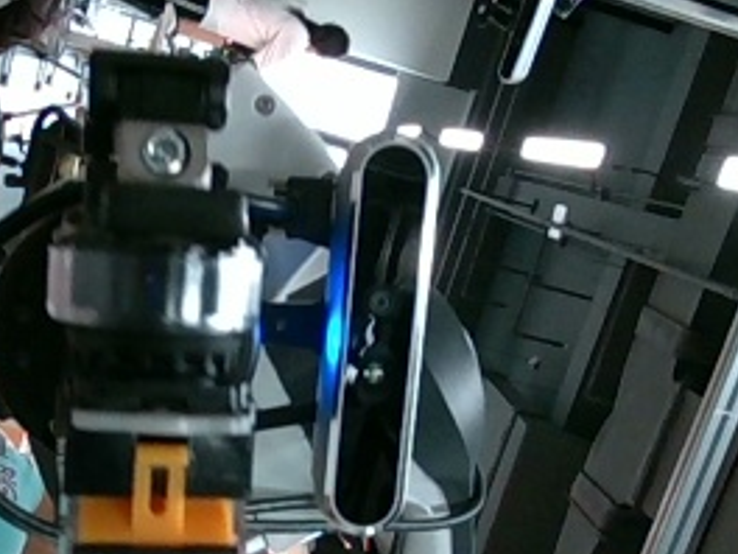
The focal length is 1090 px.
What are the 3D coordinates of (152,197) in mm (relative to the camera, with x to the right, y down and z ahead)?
(-43, -16, 215)

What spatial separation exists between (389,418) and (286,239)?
7.4cm

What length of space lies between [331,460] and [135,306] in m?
0.133

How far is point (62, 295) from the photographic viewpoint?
211mm

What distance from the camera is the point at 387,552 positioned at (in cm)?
59.4

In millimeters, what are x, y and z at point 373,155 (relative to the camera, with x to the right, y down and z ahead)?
(0, -35, 324)

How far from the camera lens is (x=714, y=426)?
1445mm

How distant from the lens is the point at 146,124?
218 millimetres

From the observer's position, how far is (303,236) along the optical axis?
1.191 ft

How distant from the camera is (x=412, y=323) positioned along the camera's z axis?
331mm

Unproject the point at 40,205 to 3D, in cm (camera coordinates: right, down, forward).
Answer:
(-9.2, -2.0, 29.7)

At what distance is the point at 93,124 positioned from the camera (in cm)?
21.7

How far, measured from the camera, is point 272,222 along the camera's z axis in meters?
0.360

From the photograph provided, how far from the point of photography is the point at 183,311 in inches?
8.38
